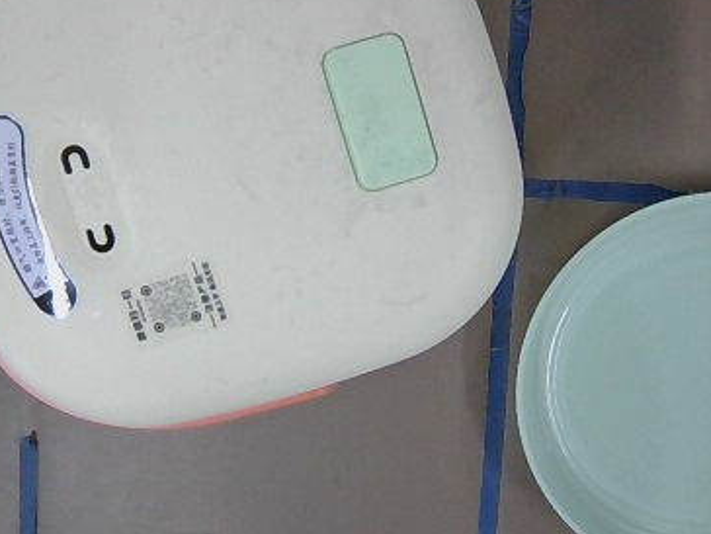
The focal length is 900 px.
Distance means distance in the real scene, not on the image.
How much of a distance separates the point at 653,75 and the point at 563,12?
0.055m

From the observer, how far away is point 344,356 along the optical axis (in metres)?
0.295

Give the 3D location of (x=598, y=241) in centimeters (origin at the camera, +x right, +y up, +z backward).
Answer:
(11.9, 1.2, -43.6)

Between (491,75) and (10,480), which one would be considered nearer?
(491,75)

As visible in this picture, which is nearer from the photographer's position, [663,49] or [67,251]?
[67,251]

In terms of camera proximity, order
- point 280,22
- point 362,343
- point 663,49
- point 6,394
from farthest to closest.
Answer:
1. point 6,394
2. point 663,49
3. point 362,343
4. point 280,22

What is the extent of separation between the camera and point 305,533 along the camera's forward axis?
0.500 m

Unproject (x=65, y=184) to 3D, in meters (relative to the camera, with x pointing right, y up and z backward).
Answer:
(-0.089, 0.025, -0.284)

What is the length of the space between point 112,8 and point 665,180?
0.292 meters

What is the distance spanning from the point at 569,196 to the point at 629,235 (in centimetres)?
3.8

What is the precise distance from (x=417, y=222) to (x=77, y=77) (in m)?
0.112

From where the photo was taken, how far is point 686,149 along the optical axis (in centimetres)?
44.6

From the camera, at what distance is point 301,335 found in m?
0.290

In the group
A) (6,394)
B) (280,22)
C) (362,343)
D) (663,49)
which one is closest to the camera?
(280,22)

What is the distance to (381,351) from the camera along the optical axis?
0.967ft

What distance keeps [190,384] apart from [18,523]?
0.888ft

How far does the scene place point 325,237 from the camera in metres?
0.281

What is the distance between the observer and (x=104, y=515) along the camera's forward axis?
1.669 feet

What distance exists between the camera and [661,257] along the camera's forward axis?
44.8 centimetres

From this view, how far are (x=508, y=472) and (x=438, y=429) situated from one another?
0.044 m

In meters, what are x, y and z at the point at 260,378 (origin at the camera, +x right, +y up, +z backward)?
(-0.030, -0.036, -0.298)

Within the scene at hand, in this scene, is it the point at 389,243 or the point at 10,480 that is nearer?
the point at 389,243

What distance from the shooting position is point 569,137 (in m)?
0.451
